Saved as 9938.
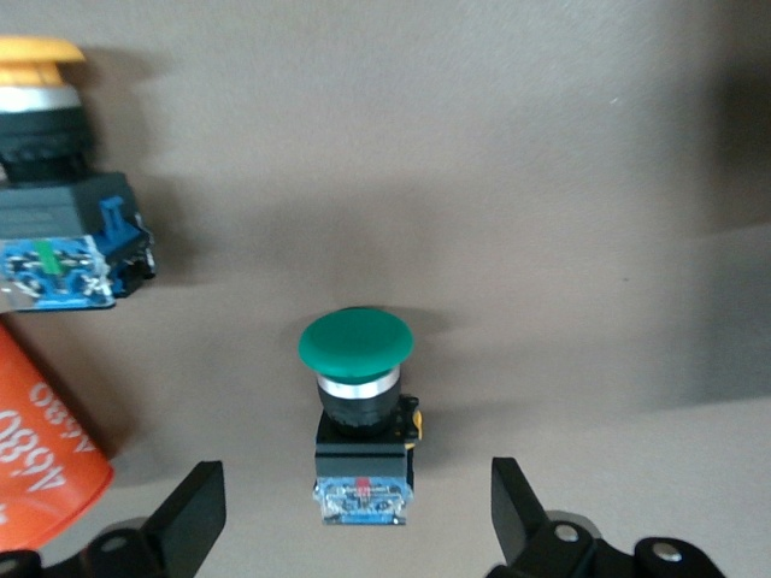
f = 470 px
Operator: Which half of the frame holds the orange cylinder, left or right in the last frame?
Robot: left
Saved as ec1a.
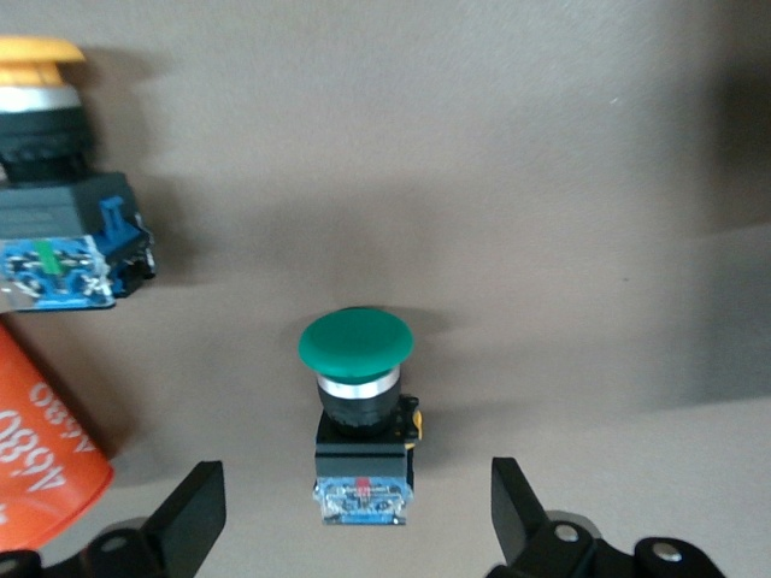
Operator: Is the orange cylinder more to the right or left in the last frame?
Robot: left
